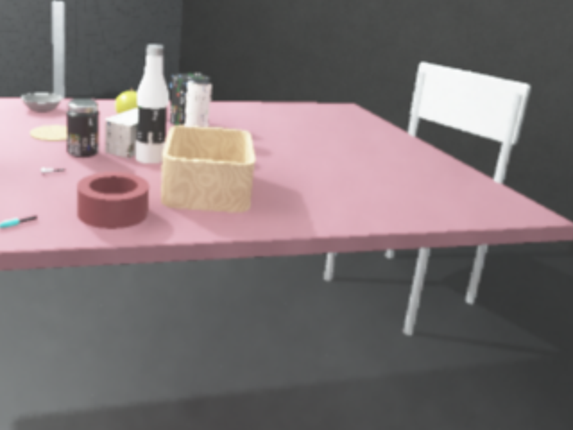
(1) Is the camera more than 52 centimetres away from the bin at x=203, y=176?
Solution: Yes
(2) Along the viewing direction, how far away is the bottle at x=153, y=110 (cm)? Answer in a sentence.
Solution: Relative to the camera, the bottle at x=153, y=110 sits at a depth of 102.1 centimetres.
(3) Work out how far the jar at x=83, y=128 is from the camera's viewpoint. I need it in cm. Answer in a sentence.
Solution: The jar at x=83, y=128 lies at roughly 101.6 centimetres from the camera.
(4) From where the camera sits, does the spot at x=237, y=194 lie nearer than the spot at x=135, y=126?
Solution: Yes
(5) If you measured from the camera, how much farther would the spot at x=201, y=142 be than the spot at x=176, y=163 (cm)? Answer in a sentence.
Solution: The front-to-back separation from the spot at x=176, y=163 back to the spot at x=201, y=142 is 18.5 centimetres.
